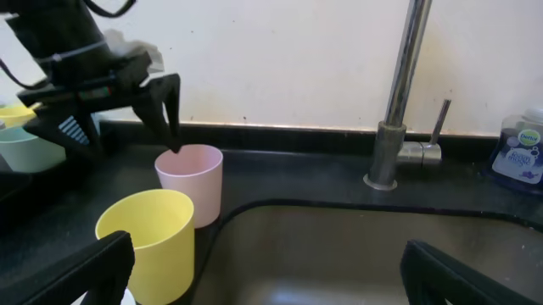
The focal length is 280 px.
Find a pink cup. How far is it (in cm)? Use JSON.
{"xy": [191, 183], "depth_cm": 29.5}
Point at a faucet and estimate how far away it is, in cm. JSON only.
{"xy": [399, 110], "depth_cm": 37.1}
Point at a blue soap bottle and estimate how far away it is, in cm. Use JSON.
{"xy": [518, 152], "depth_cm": 40.5}
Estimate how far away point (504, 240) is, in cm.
35.0
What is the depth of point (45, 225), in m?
0.336
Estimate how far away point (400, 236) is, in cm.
34.5
